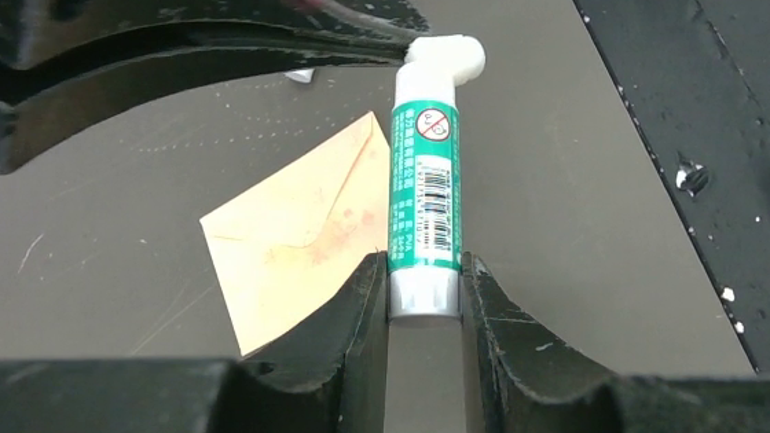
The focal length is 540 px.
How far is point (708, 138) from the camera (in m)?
0.301
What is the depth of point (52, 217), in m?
0.477
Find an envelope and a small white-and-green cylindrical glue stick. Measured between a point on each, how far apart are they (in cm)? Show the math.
Envelope: at (288, 241), depth ≈ 38.3 cm
Small white-and-green cylindrical glue stick: at (440, 62), depth ≈ 16.1 cm
Offset across the image ≈ 12.3 cm
Depth offset = 38.3 − 16.1 = 22.2 cm
Distance = √(offset across the image² + depth offset²) = √(12.3² + 22.2²) = 25.4 cm
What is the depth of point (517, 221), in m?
0.332
